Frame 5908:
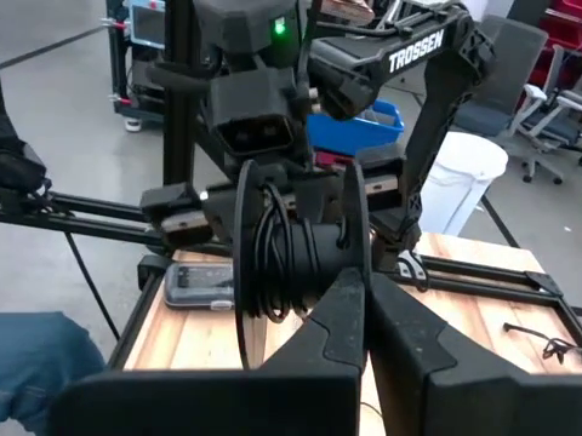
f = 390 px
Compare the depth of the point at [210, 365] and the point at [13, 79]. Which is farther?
The point at [13, 79].
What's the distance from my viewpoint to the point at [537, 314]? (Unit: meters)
0.70 meters.
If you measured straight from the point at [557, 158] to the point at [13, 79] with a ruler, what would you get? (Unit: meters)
4.75 meters.
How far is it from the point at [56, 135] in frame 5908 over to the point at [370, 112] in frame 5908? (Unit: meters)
1.79 meters.
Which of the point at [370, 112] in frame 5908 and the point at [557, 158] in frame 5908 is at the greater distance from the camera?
The point at [557, 158] in frame 5908.
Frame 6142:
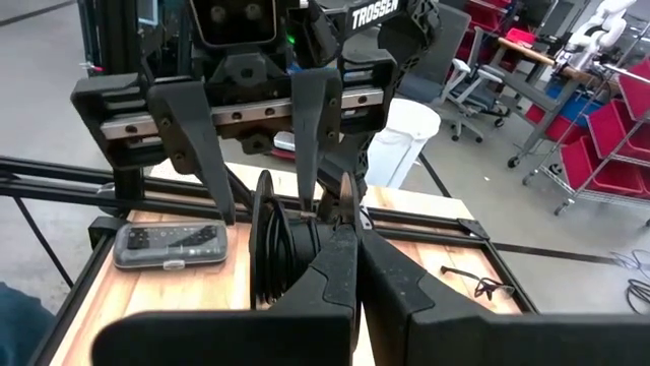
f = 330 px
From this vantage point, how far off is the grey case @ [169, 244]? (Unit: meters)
0.49 meters.
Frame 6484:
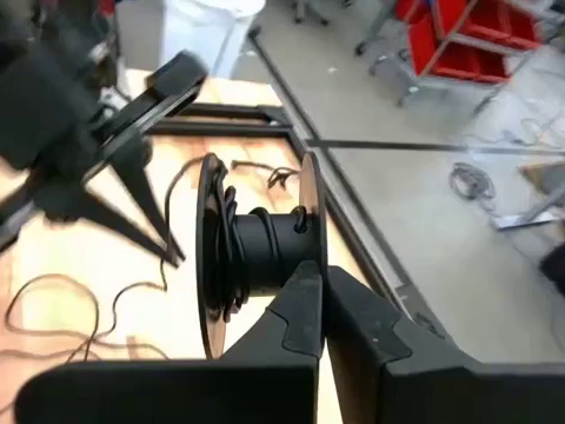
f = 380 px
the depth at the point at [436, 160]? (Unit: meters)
2.69 meters.
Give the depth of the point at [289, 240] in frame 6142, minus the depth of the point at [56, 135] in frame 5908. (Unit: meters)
-2.22 meters.
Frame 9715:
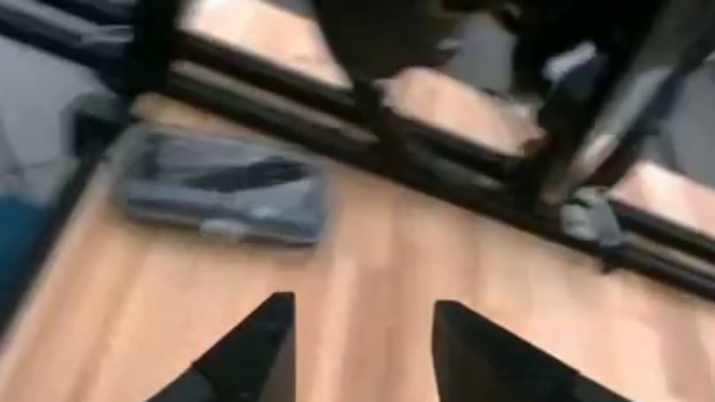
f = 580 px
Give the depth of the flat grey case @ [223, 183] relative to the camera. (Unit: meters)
0.41 meters.
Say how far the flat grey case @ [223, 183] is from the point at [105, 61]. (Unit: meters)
0.15 meters.
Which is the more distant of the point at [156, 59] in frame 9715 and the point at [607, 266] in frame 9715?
The point at [607, 266] in frame 9715.
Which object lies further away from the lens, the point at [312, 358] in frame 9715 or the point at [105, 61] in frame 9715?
The point at [105, 61] in frame 9715.
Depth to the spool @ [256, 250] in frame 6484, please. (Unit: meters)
0.13 meters.
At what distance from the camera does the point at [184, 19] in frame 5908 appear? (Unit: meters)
0.47 meters.
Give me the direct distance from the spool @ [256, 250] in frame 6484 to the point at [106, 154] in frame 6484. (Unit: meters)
0.13 meters.
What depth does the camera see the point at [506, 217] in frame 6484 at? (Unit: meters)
2.51 meters.
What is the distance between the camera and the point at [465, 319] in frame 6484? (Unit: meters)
1.80 meters.
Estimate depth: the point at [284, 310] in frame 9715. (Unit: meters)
0.10 meters.
